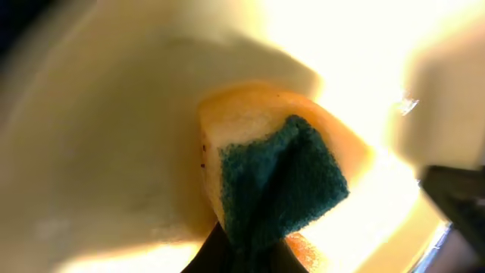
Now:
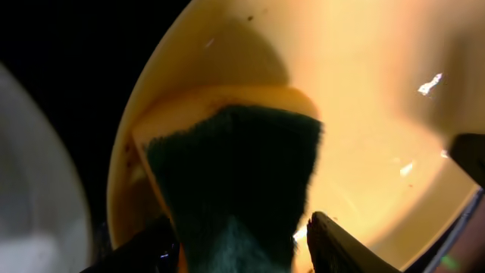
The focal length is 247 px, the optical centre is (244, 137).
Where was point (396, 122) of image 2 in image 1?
[372, 153]
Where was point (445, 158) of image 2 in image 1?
[419, 189]
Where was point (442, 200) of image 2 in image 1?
[417, 233]
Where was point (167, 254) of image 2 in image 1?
on the gripper
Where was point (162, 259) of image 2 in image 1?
on the gripper
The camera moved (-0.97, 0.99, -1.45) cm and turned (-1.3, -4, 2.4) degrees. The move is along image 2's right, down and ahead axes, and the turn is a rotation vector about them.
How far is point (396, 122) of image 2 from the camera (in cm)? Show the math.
Same point in image 1: (372, 153)
Lens distortion: small
With the camera's turn undone = (372, 153) rotated by (1.3, 4, -2.4) degrees = (395, 142)
Disparity in y = 142 - 122 = 20 px
Pixels from centre = 142 - 137 = 5 px
Depth = (focal length * move down - pixels from centre * move ahead) / disparity = (247 * 0.99 - 5 * (-1.45)) / 20 = (244.53 - (-7.25)) / 20 = 251.78 / 20 = 12.6 cm
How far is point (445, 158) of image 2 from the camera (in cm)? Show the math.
Same point in image 1: (419, 189)
Lens distortion: small
With the camera's turn undone = (419, 189) rotated by (1.3, 4, -2.4) degrees = (448, 178)
Disparity in y = 178 - 158 = 20 px
Pixels from centre = 178 - 137 = 41 px
Depth = (focal length * move down - pixels from centre * move ahead) / disparity = (247 * 0.99 - 41 * (-1.45)) / 20 = (244.53 - (-59.45)) / 20 = 303.98 / 20 = 15.2 cm
